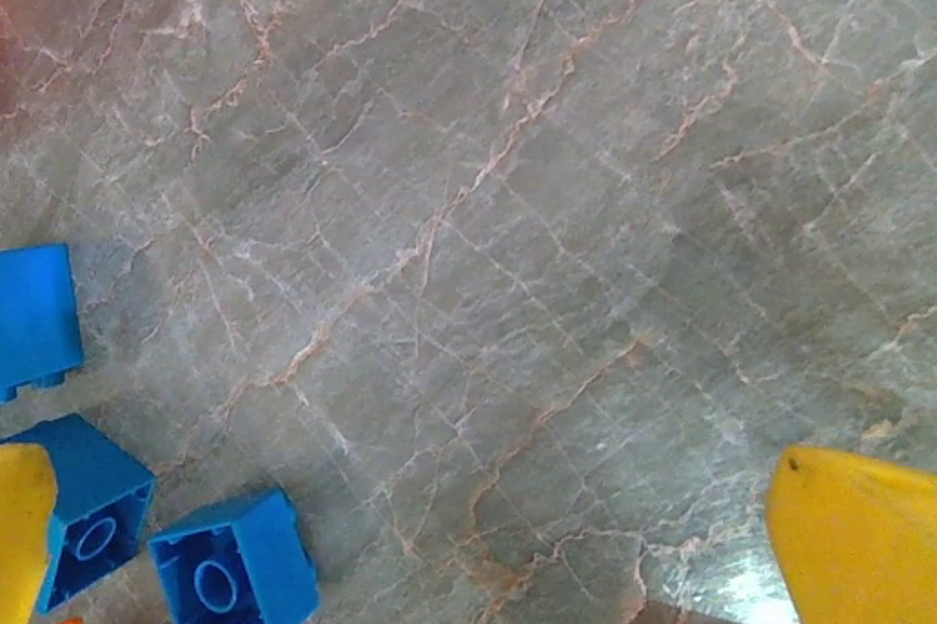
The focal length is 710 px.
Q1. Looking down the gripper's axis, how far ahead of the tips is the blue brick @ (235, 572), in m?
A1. 0.047

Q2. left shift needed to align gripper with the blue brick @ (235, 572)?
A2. yes

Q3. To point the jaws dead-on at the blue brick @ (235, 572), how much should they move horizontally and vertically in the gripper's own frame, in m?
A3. left by 0.043, down by 0.081

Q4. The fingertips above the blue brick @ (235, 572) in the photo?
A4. yes

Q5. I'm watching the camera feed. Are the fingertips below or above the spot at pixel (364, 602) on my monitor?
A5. above

